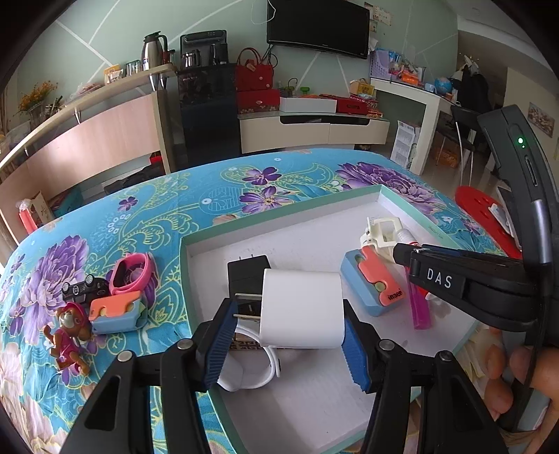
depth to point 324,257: 22.9 centimetres
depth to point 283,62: 116.5 centimetres
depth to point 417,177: 40.4 centimetres
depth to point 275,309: 9.9 centimetres
